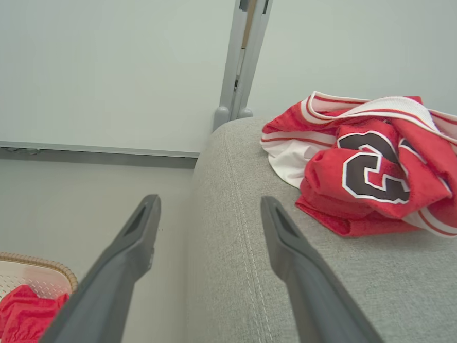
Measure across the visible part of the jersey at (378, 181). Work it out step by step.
Physical size ≈ 12.2 cm
Edge pixels: (376, 233), (382, 98)
Size in the image = sqrt((382 - 376)^2 + (233 - 98)^2) = 135 px
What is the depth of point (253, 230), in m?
0.252
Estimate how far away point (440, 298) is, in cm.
18.4
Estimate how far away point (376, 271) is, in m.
0.201
